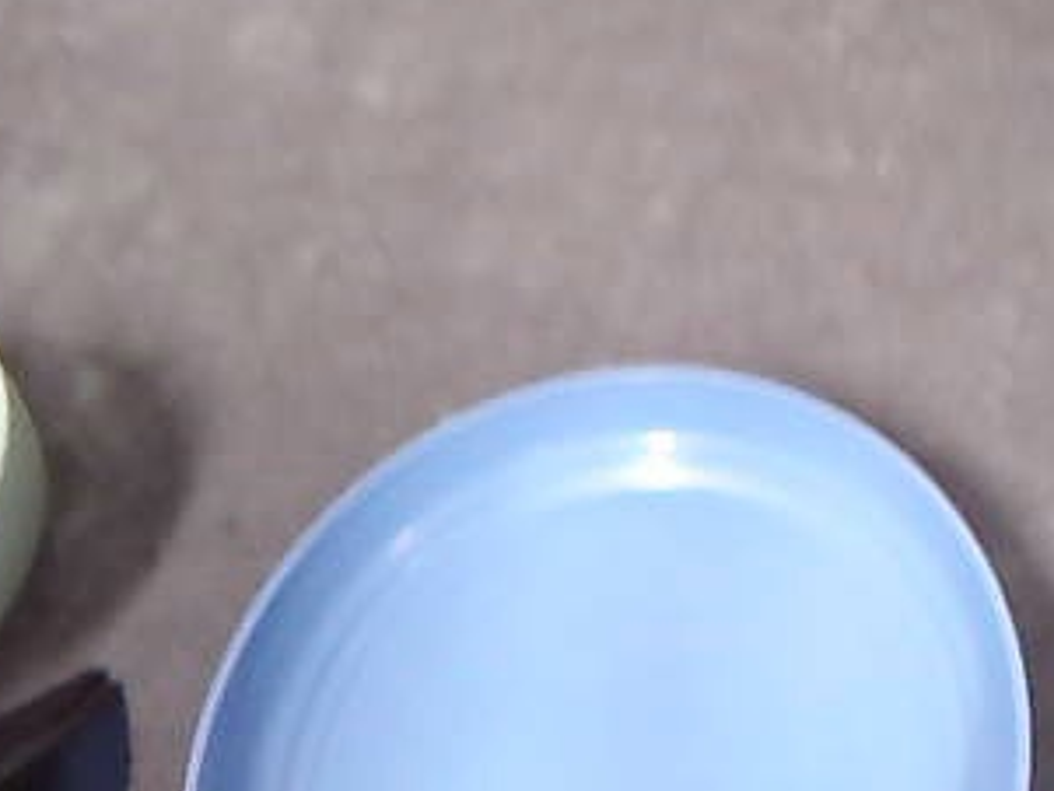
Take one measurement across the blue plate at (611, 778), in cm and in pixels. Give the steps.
Actual size ≈ 19.6 cm
Opposite edges: (190, 775), (1027, 775)
Apparent size = 1027 - 190 = 837 px
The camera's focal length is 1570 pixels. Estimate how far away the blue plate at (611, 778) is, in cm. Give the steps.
Depth = focal length × actual size / apparent size = 1570 × 19.6 / 837 = 36.8 cm
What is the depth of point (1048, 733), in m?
0.367
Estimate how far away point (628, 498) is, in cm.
42.5
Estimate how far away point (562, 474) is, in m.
0.426
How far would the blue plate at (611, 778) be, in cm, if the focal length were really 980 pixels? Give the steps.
Depth = focal length × actual size / apparent size = 980 × 19.6 / 837 = 22.9 cm
